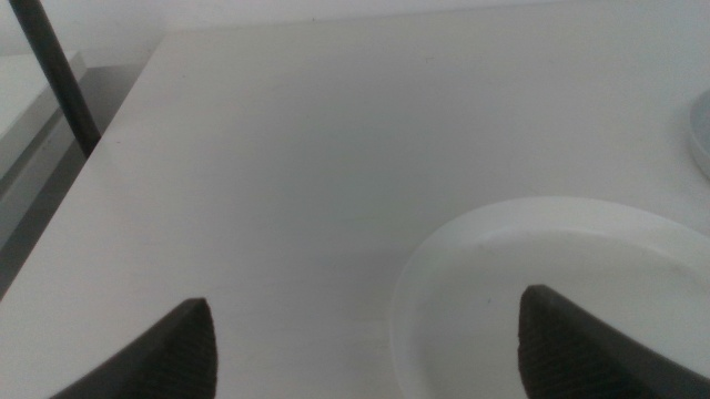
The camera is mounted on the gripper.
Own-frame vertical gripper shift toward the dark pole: up
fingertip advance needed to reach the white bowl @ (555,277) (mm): 143
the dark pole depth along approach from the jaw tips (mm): 283
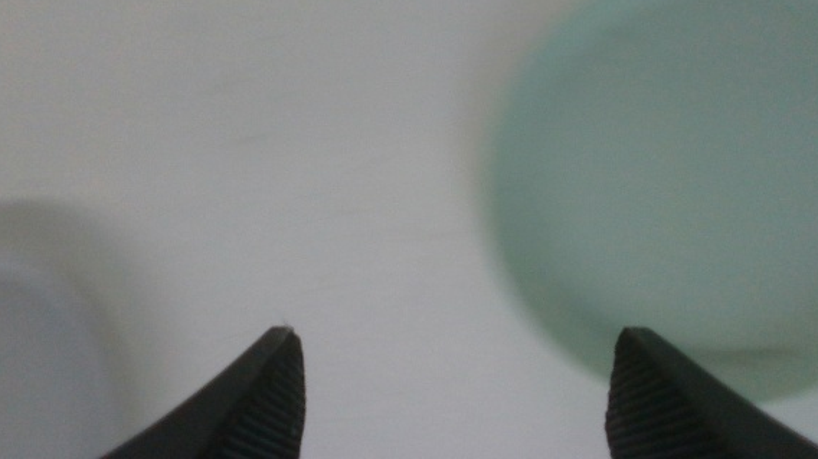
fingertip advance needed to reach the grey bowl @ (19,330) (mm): 184
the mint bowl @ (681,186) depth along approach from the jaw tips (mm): 164
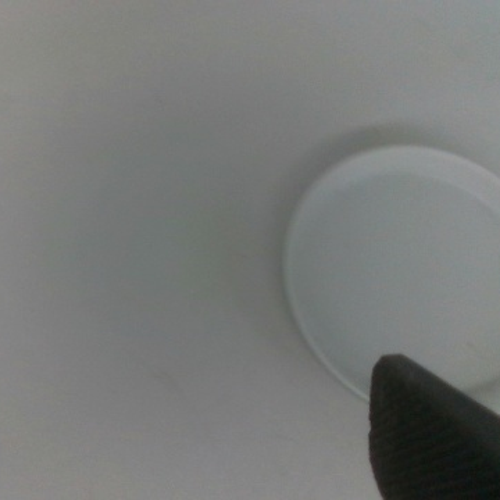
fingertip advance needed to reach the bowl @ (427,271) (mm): 321
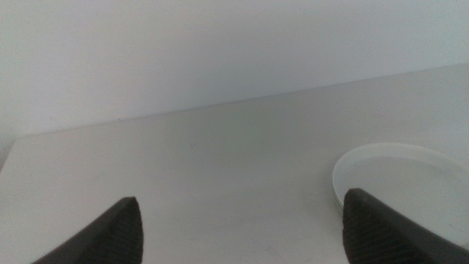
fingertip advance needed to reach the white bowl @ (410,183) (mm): 310
